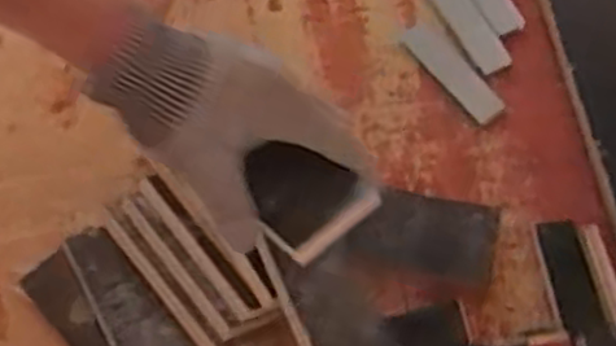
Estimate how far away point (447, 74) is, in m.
0.70
